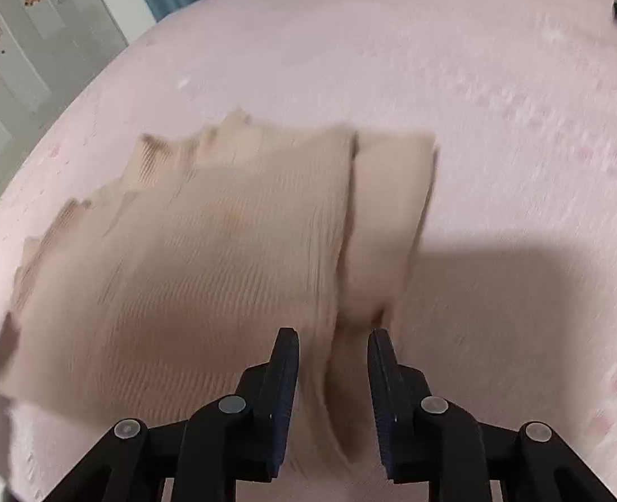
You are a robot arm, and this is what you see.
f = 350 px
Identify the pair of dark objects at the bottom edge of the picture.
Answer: They are the black fingers of a gripper.
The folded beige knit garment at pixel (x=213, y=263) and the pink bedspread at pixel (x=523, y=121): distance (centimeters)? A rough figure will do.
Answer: ~26 cm
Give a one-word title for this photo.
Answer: Laundry
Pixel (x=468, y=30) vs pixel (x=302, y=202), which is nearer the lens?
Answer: Pixel (x=302, y=202).
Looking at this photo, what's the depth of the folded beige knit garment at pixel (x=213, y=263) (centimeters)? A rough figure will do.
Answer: Somewhere near 21 cm.
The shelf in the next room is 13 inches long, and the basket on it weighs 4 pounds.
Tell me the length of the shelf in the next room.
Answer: The shelf in the next room is 13 inches long.
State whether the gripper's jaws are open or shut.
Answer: Open
